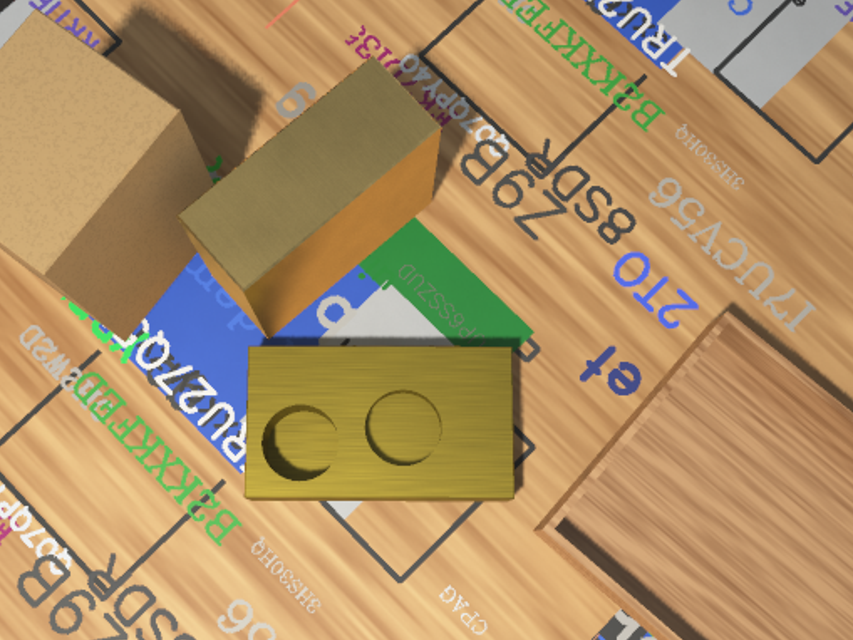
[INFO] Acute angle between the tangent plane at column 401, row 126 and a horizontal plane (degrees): 0
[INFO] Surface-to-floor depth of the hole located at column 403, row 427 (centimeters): 0.8
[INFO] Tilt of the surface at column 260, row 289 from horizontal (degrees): 89
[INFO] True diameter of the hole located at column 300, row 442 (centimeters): 3.1
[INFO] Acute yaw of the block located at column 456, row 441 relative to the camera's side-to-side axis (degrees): 0
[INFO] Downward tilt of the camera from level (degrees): 75
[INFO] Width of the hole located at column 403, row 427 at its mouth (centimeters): 3.1
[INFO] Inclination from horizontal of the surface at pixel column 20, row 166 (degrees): 0
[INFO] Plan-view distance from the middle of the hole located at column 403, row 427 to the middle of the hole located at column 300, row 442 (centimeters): 4.2
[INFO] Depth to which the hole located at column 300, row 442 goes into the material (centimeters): 1.8
